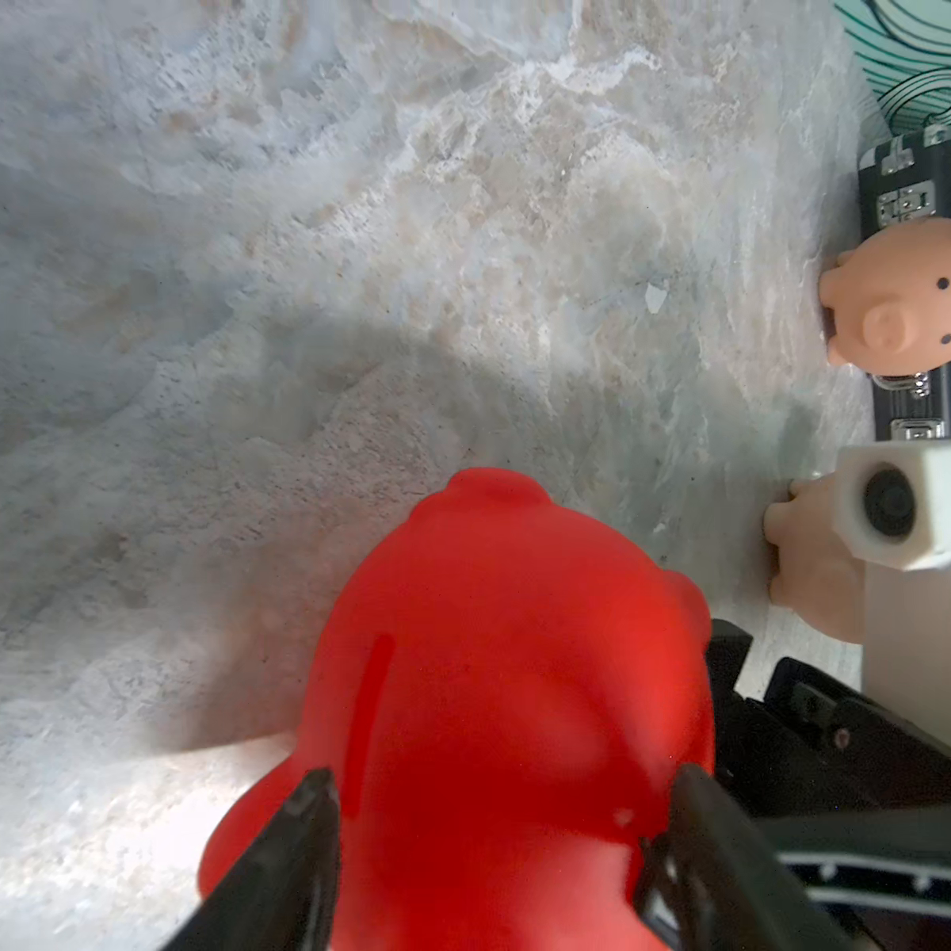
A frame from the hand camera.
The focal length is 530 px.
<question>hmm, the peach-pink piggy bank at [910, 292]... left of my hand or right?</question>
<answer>right</answer>
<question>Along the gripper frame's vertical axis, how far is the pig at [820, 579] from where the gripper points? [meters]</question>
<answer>down 0.113 m</answer>
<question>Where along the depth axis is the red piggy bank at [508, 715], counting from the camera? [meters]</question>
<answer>0.095 m</answer>
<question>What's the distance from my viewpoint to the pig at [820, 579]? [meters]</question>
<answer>0.336 m</answer>
